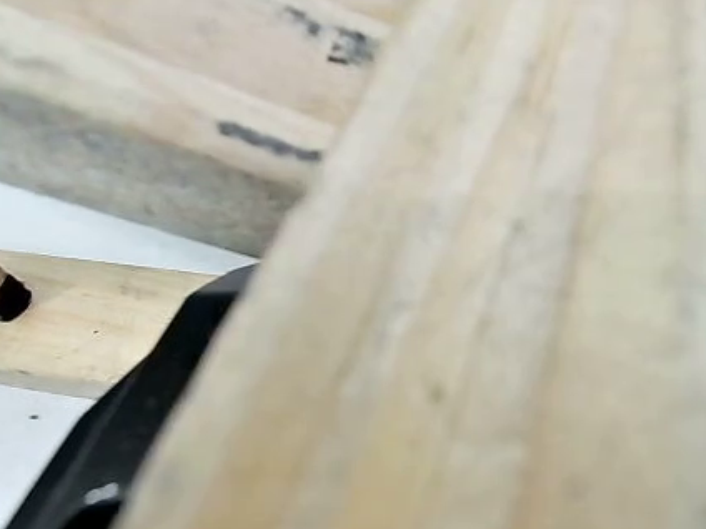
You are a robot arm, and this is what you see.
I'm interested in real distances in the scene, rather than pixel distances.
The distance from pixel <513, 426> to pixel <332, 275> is 26 mm.
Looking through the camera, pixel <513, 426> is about 53 mm away.
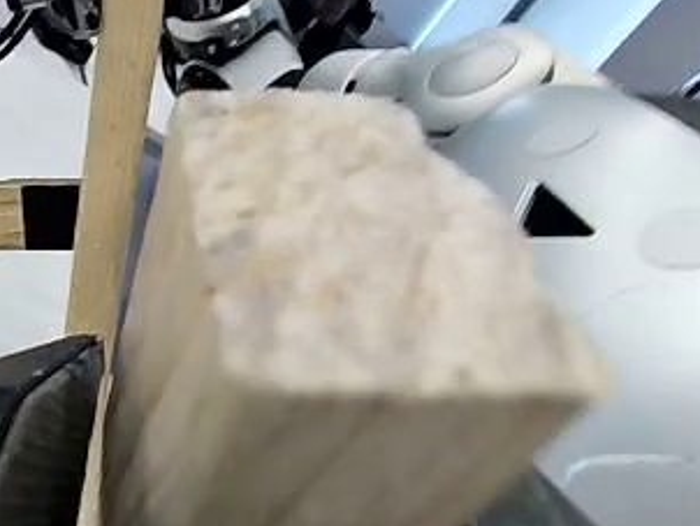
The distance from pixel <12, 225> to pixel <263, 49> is 254 mm.
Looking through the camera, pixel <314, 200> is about 64 mm away.
